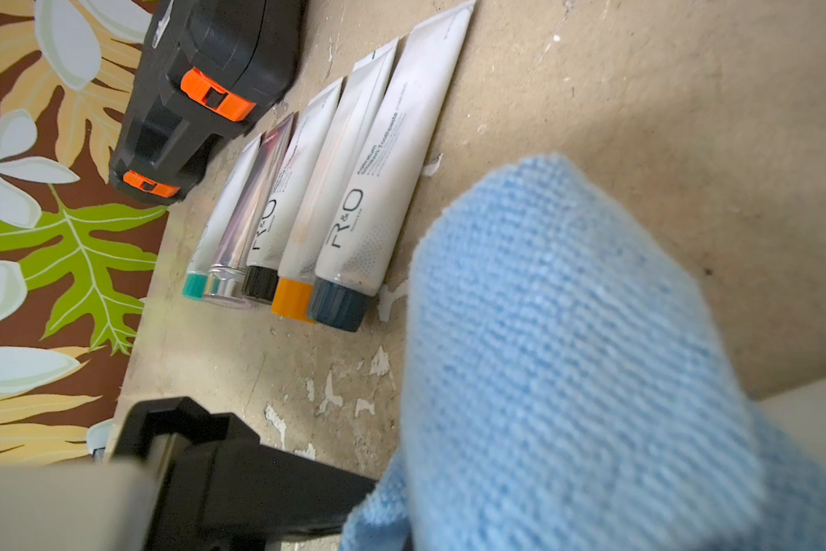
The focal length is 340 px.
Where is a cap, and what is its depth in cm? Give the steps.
Position in the image: (338, 304)
Edge pixels: (310, 297), (364, 315)
Span in the image = √((364 − 310)² + (315 − 297)²) = 57 px
Physical span ≈ 2.6 cm
Depth = focal length × physical span / span in the image = 340 × 2.6 / 57 = 15.5 cm
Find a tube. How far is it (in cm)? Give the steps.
Position in the image: (365, 89)
Edge pixels: (285, 316), (374, 51)
Span in the image = √((374 − 285)² + (316 − 51)²) = 280 px
Physical span ≈ 17.2 cm
Depth = focal length × physical span / span in the image = 340 × 17.2 / 280 = 20.9 cm
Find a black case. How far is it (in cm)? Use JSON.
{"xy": [223, 26], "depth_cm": 26.3}
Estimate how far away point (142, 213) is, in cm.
56.1
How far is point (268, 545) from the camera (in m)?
0.121
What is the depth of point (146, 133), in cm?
40.4
